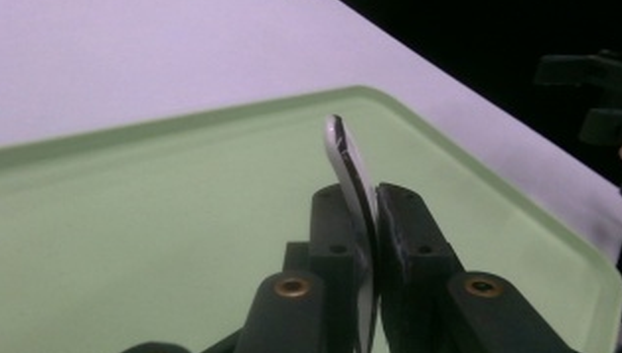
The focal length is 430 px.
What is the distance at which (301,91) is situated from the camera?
36.8 centimetres

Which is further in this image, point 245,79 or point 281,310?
point 245,79

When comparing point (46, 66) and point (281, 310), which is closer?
point (281, 310)

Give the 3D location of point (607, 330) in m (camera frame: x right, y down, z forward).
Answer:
(0.186, 0.096, 0.258)

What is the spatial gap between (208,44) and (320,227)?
1.051ft

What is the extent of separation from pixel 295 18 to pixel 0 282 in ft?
1.39

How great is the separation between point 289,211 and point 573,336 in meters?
0.19

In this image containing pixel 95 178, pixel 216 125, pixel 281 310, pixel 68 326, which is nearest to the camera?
pixel 281 310

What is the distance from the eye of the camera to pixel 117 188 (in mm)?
210

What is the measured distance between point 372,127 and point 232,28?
0.555 ft

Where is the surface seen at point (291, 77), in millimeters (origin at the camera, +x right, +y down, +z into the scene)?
(-17, -87, 384)

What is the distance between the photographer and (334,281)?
7.8 cm

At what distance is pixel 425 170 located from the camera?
0.34 metres

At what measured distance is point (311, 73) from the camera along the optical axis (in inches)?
15.94

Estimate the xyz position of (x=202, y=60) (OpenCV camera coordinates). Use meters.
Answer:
(-0.086, -0.093, 0.347)

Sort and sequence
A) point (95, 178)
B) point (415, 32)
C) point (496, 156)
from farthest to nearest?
point (415, 32) > point (496, 156) > point (95, 178)

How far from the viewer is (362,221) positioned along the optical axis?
0.09 m

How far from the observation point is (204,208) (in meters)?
0.22

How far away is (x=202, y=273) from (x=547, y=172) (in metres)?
0.40

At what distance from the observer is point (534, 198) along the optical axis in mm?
387

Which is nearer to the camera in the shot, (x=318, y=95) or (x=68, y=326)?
(x=68, y=326)

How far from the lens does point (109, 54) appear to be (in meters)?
0.30

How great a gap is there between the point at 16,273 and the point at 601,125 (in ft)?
1.06
